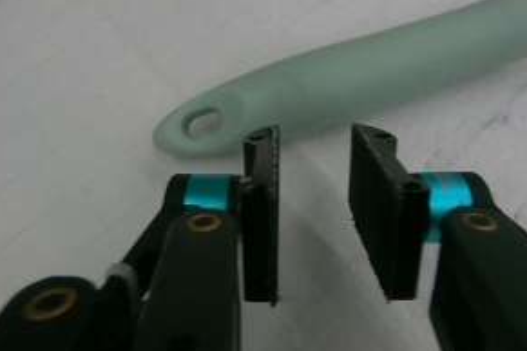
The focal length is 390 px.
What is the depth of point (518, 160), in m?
0.118
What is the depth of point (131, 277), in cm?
6.5
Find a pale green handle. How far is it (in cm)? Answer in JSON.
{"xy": [319, 87], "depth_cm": 11.7}
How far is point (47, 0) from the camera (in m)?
0.174
